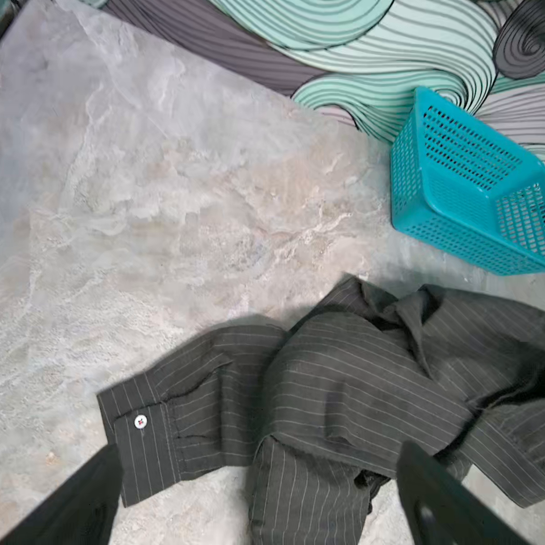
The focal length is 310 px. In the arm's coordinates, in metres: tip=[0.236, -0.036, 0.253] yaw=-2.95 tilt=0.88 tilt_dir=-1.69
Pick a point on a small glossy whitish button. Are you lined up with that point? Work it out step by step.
Small glossy whitish button: at (140, 420)
Going straight down, the gripper lands at: (170, 419)
Offset right in the picture ≈ -0.029 m
Offset up in the picture ≈ -0.001 m
Picture right, in the arm's axes = (cos(yaw), sin(yaw)) = (cos(-2.95), sin(-2.95)) = (-0.982, -0.190)
Picture up, in the arm's axes = (-sin(yaw), cos(yaw)) = (0.190, -0.982)
Move = offset right × picture right + offset up × picture up = -0.029 × (-0.982, -0.190) + (-0.001) × (0.190, -0.982) = (0.028, 0.006) m
Goal = tip + move = (0.236, -0.036) + (0.028, 0.006) = (0.264, -0.030) m
Length of the move = √(0.028² + 0.006²) = 0.029 m
Lined up (within 0.02 m)? 0.029 ≥ 0.02, so no
